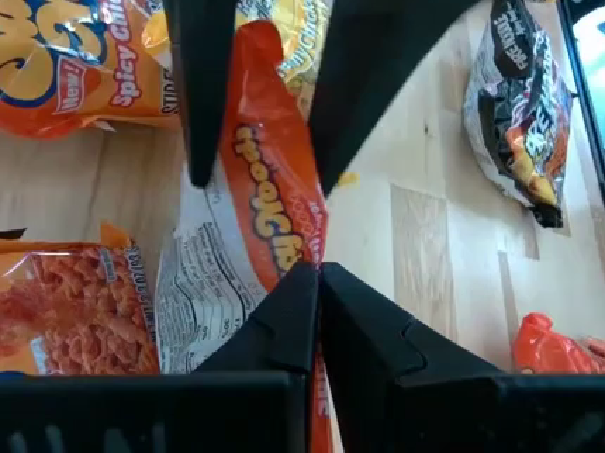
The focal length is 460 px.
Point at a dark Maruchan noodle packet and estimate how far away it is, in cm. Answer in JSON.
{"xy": [518, 101], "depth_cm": 28.9}
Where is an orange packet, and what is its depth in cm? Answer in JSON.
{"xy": [9, 23], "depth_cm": 14.6}
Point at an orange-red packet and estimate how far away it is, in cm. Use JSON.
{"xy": [252, 220], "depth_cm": 11.6}
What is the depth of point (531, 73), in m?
0.296
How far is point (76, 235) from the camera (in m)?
0.188
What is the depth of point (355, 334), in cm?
7.4
